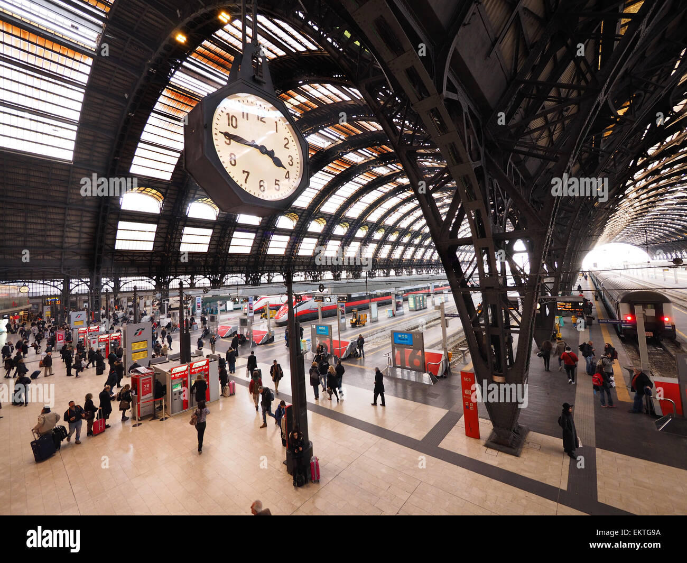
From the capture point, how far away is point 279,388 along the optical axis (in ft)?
41.1

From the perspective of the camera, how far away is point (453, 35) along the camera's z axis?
14.8ft

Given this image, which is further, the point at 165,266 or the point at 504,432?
the point at 165,266

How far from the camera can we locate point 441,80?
4.72 m

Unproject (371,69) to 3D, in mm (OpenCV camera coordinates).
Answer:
(542, -4141, 5617)

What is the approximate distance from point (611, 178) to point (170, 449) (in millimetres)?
24463

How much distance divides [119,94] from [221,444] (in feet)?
77.1

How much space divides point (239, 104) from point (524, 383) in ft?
29.8

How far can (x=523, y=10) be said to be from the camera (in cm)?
536

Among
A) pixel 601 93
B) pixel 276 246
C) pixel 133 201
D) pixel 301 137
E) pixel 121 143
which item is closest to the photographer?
pixel 301 137

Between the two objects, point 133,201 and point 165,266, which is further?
point 165,266

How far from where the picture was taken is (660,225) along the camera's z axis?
59406 millimetres

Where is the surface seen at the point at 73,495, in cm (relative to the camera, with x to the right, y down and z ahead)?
(-590, 466, 627)

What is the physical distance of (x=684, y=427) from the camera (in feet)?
25.6

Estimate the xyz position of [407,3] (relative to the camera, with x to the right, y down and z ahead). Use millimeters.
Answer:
(937, -4091, 4230)

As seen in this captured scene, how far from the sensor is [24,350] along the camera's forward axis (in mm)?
18109

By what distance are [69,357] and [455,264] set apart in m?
19.5

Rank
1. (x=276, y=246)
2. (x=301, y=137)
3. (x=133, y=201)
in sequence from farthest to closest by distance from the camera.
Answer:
(x=276, y=246)
(x=133, y=201)
(x=301, y=137)

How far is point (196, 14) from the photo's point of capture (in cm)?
1283

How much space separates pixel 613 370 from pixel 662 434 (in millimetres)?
6446

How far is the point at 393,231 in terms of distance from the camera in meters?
52.8

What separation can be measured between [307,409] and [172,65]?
21.0 metres
